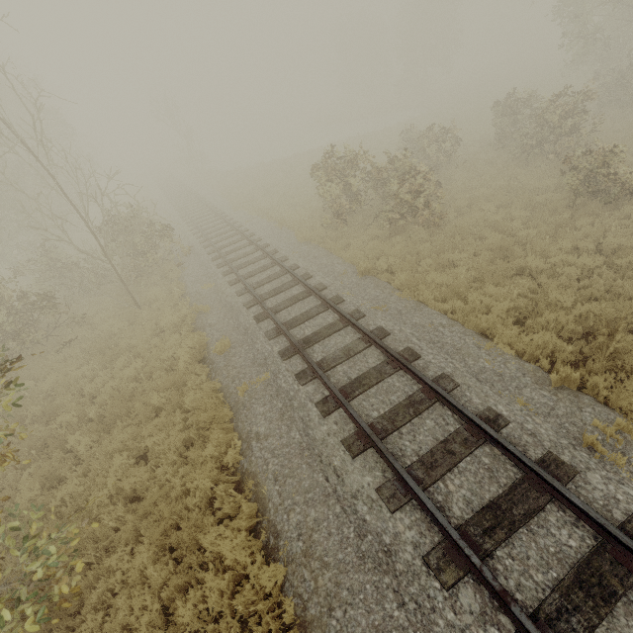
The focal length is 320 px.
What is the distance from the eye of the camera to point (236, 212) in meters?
20.4

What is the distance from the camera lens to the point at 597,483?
14.3 feet

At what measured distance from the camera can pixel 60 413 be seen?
29.7 ft

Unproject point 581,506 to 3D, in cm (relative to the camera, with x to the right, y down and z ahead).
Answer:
(336, 242, 402)

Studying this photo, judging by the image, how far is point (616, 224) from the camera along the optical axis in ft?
30.4

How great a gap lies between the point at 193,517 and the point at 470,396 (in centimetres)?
551

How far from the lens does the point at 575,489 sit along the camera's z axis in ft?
14.3

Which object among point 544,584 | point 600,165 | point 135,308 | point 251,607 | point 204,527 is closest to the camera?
point 544,584

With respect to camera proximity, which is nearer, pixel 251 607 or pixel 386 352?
pixel 251 607

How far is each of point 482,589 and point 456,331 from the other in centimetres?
490

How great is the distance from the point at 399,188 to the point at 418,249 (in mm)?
2553

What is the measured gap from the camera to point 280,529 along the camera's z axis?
16.7 ft

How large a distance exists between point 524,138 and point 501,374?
14.4 meters

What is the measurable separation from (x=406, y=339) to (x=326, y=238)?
7.38 metres

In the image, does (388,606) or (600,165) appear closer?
(388,606)

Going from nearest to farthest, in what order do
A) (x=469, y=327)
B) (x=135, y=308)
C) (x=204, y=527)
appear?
1. (x=204, y=527)
2. (x=469, y=327)
3. (x=135, y=308)

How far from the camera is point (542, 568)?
12.6ft

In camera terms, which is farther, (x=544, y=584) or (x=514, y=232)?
(x=514, y=232)

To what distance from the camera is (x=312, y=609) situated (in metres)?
4.22

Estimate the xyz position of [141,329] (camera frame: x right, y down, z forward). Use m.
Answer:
(-6.34, 0.49, 11.50)

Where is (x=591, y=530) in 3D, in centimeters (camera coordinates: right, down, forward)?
(347, 270, 399)
